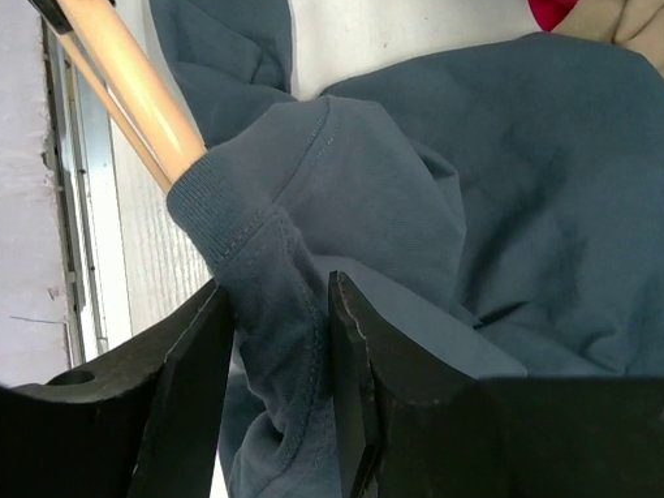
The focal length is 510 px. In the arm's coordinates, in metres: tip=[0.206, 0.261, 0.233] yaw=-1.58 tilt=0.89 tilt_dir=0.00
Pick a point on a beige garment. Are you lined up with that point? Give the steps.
Beige garment: pixel (655, 8)
Where the gripper would land, going straight down: (282, 282)
Gap right in the image ≈ 0.224 m
Gap up in the image ≈ 0.155 m
Image right, in the arm's axes = (cos(yaw), sin(yaw)) = (cos(-1.58), sin(-1.58)) = (-0.009, -1.000)
Image up, in the arm's axes = (-sin(yaw), cos(yaw)) = (1.000, -0.009)
Move = gap right × image right + gap up × image up = 0.224 × (-0.009, -1.000) + 0.155 × (1.000, -0.009) = (0.153, -0.225) m
New position = tip + move = (0.206, 0.261) + (0.153, -0.225) = (0.359, 0.036) m
Distance to move = √(0.153² + (-0.225)²) = 0.272 m
Lined up (within 0.02 m)? 0.272 ≥ 0.02, so no
